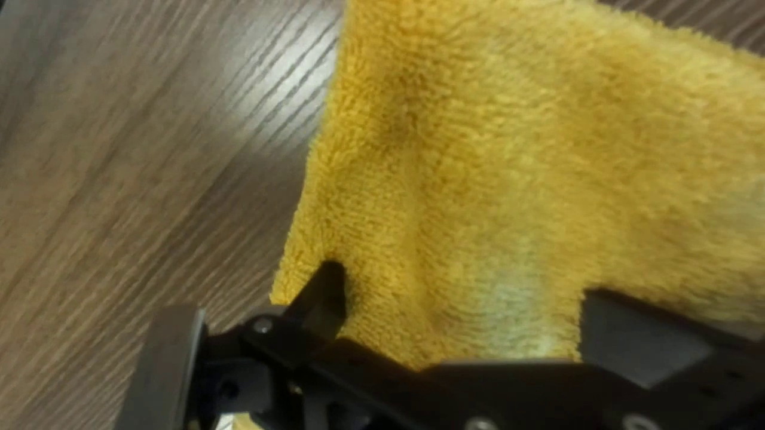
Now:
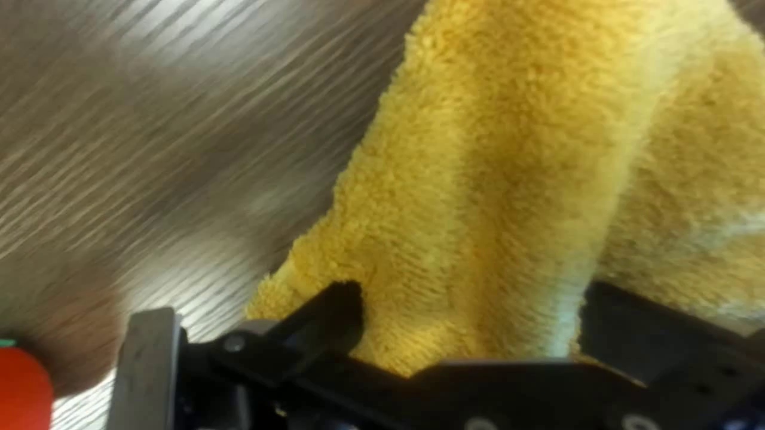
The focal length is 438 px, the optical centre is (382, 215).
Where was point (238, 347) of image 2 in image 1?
on the gripper
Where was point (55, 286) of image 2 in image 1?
out of view
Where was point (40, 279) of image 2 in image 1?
out of view
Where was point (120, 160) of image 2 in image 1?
out of view
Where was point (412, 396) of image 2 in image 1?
on the gripper
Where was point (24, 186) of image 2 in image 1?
out of view
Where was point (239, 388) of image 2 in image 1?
on the gripper
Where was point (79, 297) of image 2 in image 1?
out of view
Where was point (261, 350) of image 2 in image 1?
on the gripper
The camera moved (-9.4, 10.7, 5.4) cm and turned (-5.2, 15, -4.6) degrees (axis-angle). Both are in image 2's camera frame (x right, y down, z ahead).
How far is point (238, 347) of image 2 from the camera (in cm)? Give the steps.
Same point in image 1: it moves with the camera, so can't triangulate
Depth by eye ~ 9.8 cm
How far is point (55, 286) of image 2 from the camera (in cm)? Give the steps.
Same point in image 1: out of view, so can't triangulate
Depth by eye ~ 15.4 cm
